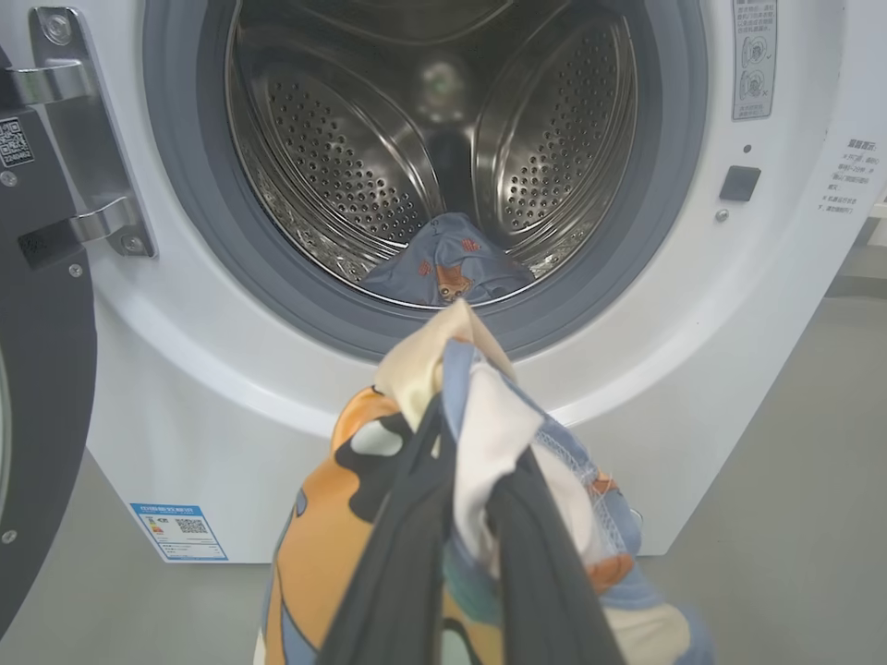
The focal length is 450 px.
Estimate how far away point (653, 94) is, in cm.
26.1
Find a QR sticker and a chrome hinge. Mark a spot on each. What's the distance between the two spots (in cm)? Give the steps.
QR sticker: pixel (9, 141), depth ≈ 18.3 cm
Chrome hinge: pixel (75, 139), depth ≈ 22.5 cm
Difference across the image ≈ 1.9 cm
Depth difference = 22.5 - 18.3 = 4.2 cm
Straight-line distance = √(difference across the image² + depth difference²) = √(1.9² + 4.2²) = 4.6 cm
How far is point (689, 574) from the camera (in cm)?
51.8
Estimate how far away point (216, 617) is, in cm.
44.6
